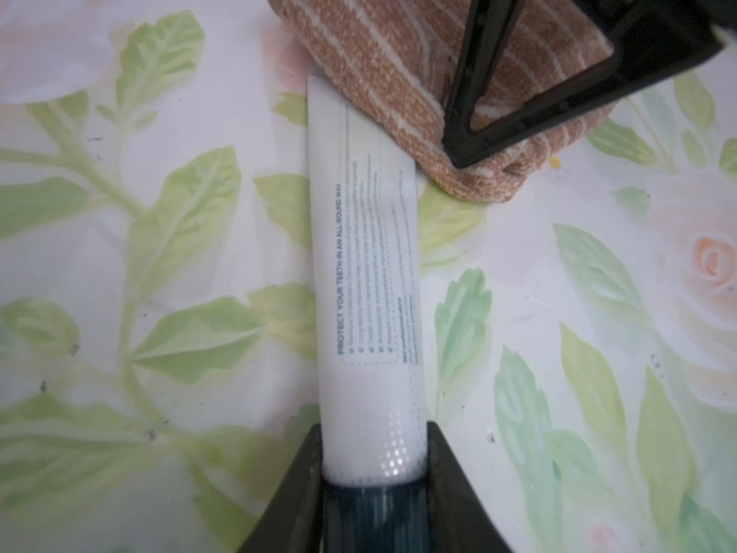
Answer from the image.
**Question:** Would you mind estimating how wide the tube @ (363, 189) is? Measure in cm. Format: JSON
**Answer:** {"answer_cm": 3.5}

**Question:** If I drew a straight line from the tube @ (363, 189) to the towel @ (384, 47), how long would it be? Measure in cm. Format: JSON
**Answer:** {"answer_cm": 5.4}

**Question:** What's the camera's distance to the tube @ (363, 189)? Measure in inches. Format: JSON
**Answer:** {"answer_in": 4.5}

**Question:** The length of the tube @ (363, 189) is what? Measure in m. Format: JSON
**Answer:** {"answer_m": 0.121}

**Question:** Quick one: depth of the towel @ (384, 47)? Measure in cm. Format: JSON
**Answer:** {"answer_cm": 12.0}

